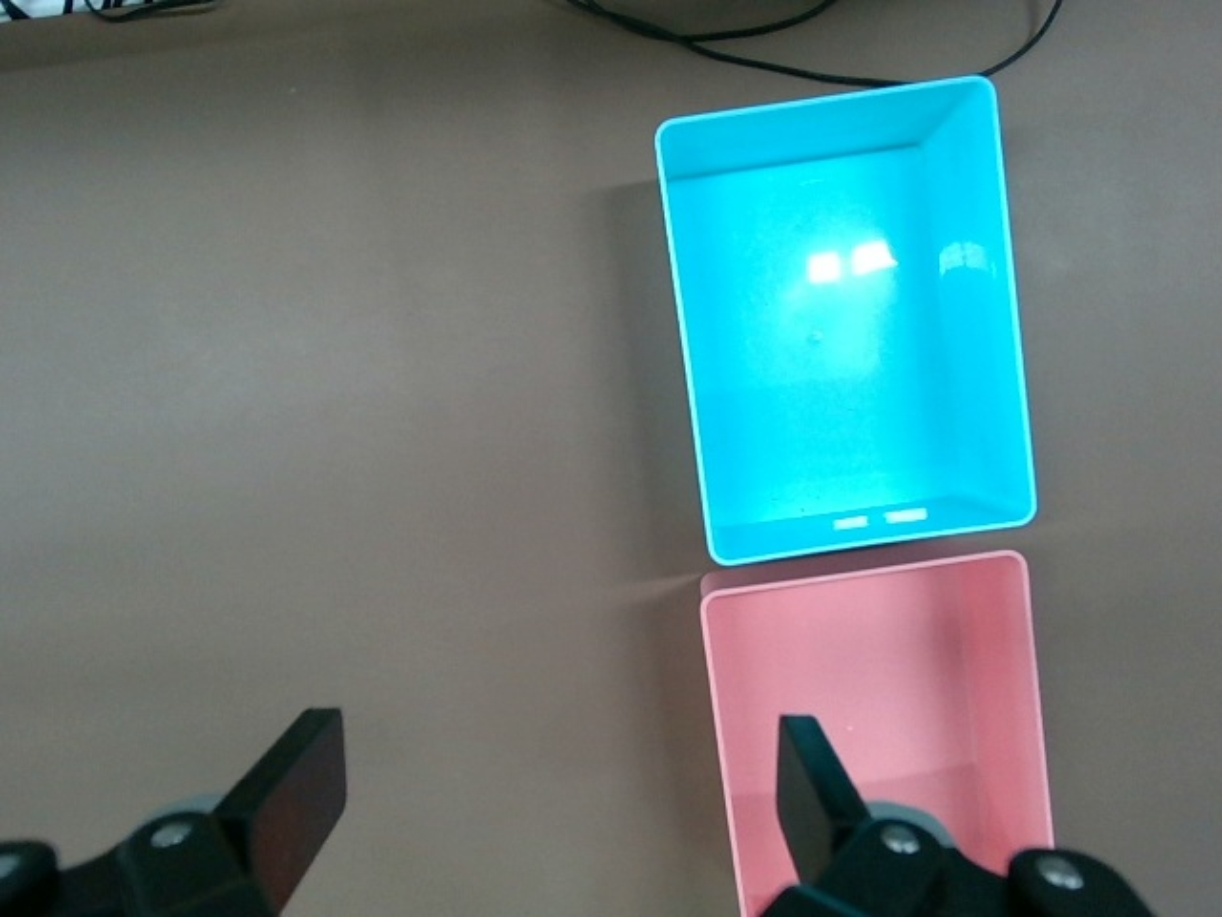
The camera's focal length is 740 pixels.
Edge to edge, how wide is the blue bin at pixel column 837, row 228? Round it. 10 in
